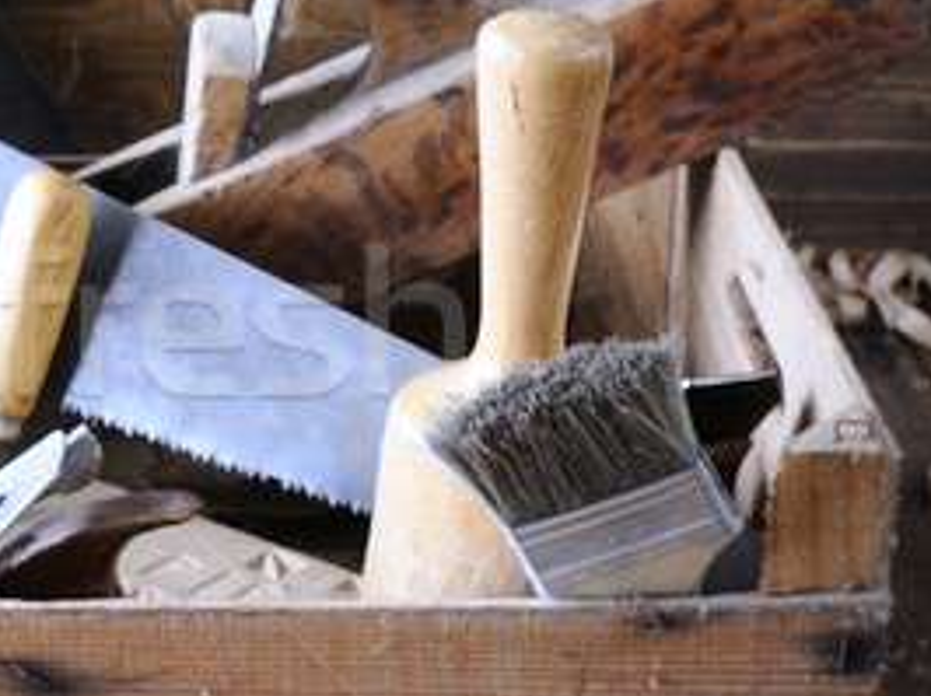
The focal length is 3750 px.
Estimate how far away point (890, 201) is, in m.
1.822
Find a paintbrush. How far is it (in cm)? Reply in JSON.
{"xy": [593, 470], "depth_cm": 114.5}
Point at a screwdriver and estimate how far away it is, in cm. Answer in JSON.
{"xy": [26, 306], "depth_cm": 126.6}
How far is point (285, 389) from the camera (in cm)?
130.6
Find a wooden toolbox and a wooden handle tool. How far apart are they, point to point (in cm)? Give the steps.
Wooden toolbox: pixel (8, 687), depth ≈ 120.8 cm
Wooden handle tool: pixel (519, 299), depth ≈ 119.5 cm
Offset across the image ≈ 20.5 cm
Depth offset = 120.8 − 119.5 = 1.3 cm
Distance = √(offset across the image² + depth offset²) = √(20.5² + 1.3²) = 20.5 cm
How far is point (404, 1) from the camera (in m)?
1.362
